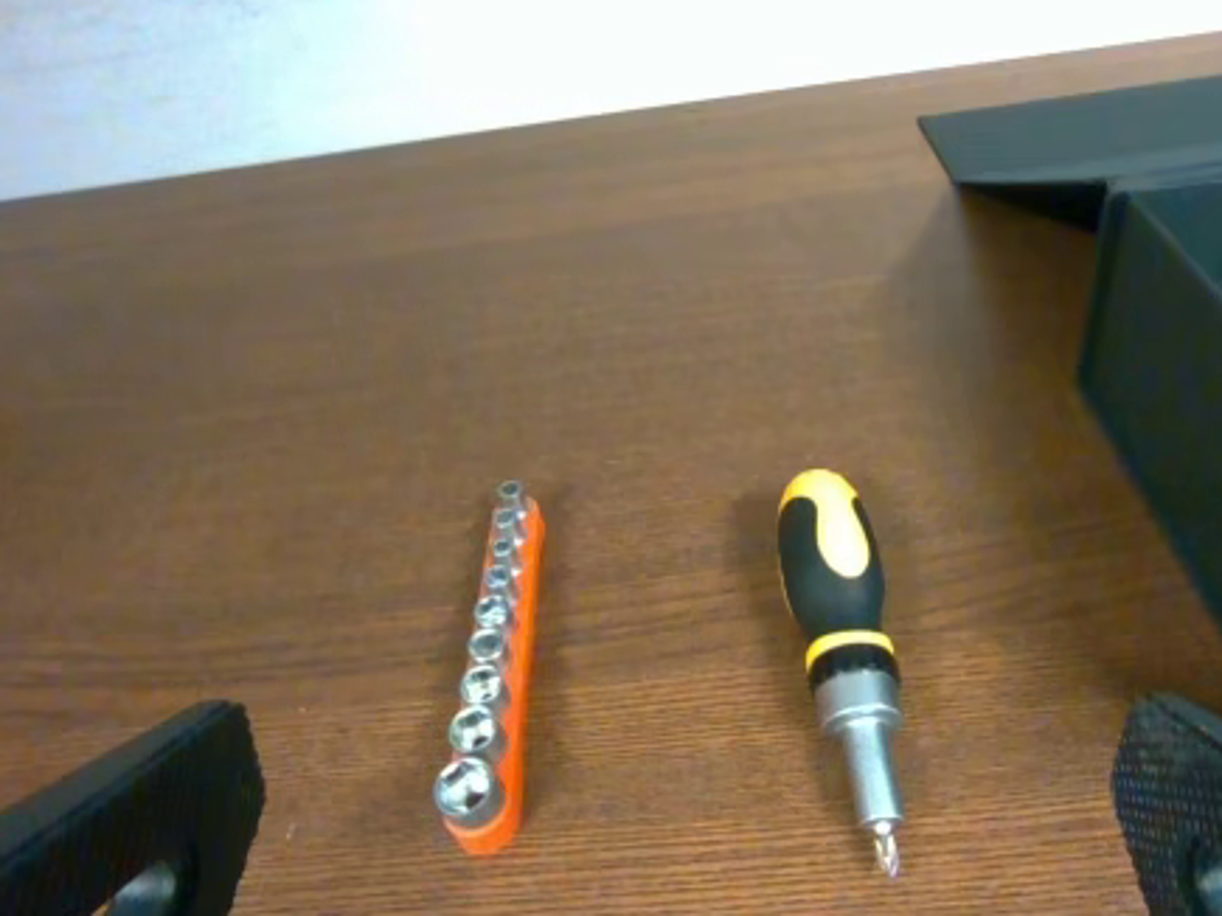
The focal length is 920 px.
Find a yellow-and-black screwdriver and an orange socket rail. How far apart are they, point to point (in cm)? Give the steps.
Yellow-and-black screwdriver: pixel (832, 566), depth ≈ 26.1 cm
Orange socket rail: pixel (487, 838), depth ≈ 23.6 cm
Gap across the image ≈ 11.5 cm
Depth gap = 26.1 - 23.6 = 2.5 cm
Distance = √(gap across the image² + depth gap²) = √(11.5² + 2.5²) = 11.8 cm
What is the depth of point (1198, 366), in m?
0.257
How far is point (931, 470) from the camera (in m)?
0.322
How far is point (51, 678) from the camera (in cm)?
30.1
